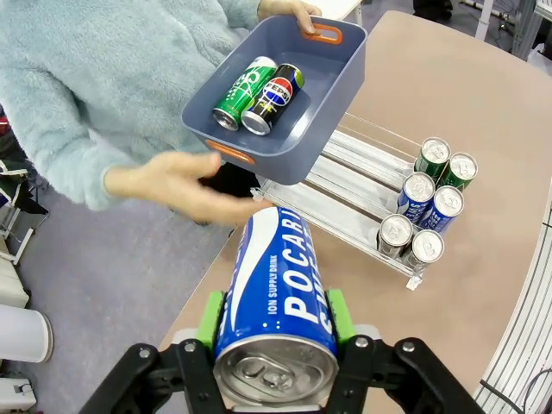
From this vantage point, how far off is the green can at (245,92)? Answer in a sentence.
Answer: Seen from the camera, the green can at (245,92) lies at a depth of 487 mm.
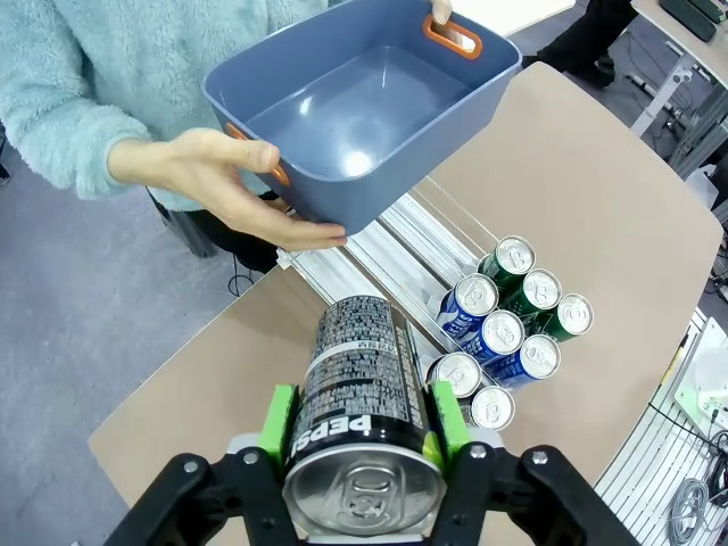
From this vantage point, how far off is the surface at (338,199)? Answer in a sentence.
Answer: Seen from the camera, the surface at (338,199) lies at a depth of 316 mm.
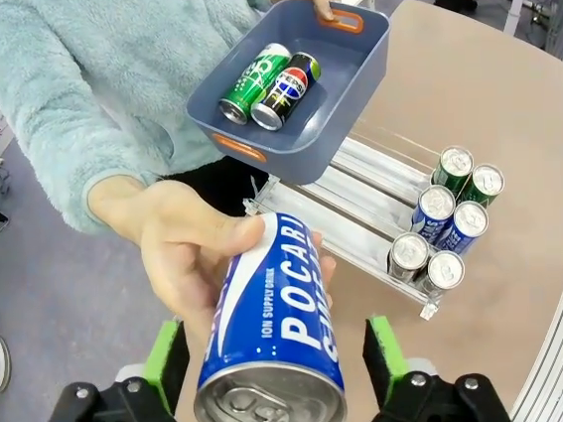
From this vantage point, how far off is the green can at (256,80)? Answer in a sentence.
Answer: Seen from the camera, the green can at (256,80) lies at a depth of 477 mm.
